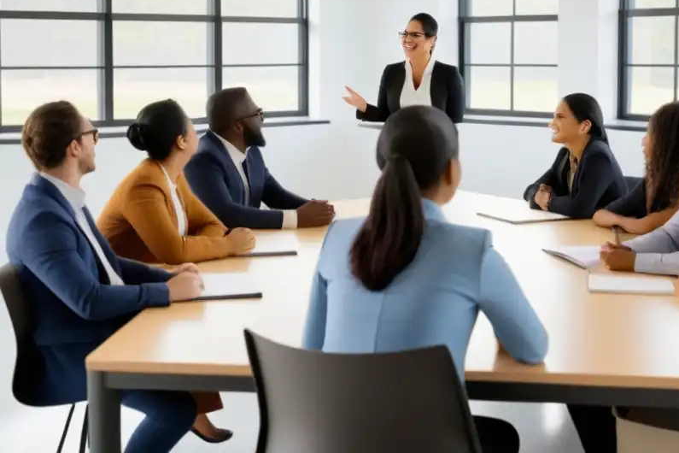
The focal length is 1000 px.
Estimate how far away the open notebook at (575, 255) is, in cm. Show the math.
Edge pixels: (543, 249), (600, 249)
Real size ≈ 18.2 cm
Apparent size = 600 - 543 = 57 px
Distance from the camera = focal length × real size / apparent size = 1000 × 18.2 / 57 = 319.3 cm
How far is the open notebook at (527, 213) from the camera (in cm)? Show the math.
Edge pixels: (477, 212), (569, 218)
Real size ≈ 37.9 cm
Apparent size = √((569 - 477)² + (218 - 212)²) = 92 px
Distance from the camera = focal length × real size / apparent size = 1000 × 37.9 / 92 = 412.0 cm
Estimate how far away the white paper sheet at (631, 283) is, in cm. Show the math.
Edge pixels: (587, 281), (674, 285)
Real size ≈ 24.1 cm
Apparent size = √((674 - 587)² + (285 - 281)²) = 87 px
Distance from the camera = focal length × real size / apparent size = 1000 × 24.1 / 87 = 277.0 cm
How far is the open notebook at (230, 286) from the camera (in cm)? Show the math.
Edge pixels: (198, 298), (262, 295)
Real size ≈ 17.8 cm
Apparent size = √((262 - 198)² + (298 - 295)²) = 64 px
Distance from the camera = focal length × real size / apparent size = 1000 × 17.8 / 64 = 278.1 cm
